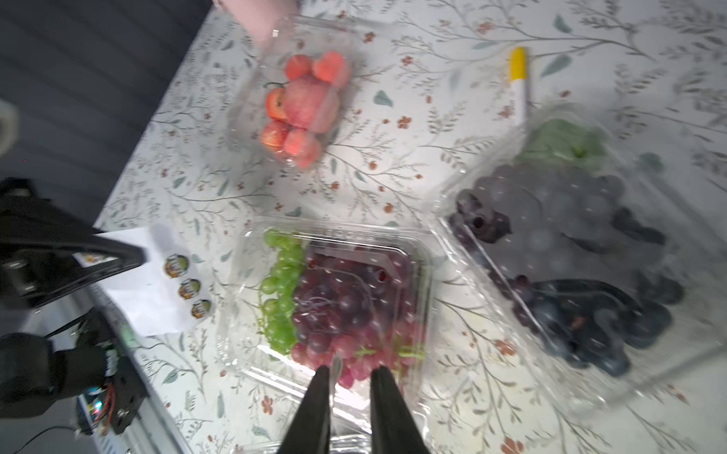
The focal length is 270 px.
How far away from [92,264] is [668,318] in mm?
381

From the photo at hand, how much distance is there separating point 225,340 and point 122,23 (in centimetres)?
58.9

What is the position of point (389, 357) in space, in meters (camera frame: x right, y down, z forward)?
(0.022, 0.103, 0.231)

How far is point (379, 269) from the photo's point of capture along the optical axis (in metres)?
0.245

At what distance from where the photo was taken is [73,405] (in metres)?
0.424

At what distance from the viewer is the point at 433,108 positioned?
1.057 ft

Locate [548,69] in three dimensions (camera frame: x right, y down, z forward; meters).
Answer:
(0.189, -0.150, 0.285)

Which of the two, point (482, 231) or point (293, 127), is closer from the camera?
point (482, 231)

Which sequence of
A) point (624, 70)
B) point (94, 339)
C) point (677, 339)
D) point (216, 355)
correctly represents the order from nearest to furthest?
point (677, 339) < point (624, 70) < point (216, 355) < point (94, 339)

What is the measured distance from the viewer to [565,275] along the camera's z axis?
0.189 metres

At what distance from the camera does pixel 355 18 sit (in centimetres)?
39.6

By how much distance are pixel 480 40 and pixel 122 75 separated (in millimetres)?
658

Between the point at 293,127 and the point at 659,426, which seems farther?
the point at 293,127

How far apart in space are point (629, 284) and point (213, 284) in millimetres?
439

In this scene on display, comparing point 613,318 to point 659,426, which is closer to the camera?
point 613,318

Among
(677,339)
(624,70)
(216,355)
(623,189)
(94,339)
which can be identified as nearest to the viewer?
(677,339)

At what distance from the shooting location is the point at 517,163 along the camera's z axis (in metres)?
0.212

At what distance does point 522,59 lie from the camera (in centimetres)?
28.6

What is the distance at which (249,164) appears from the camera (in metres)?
0.412

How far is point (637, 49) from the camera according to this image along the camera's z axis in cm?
26.1

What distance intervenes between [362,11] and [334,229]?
0.302 m

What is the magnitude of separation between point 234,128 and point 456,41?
1.144 ft

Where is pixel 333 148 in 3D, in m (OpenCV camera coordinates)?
(-0.041, -0.097, 0.361)
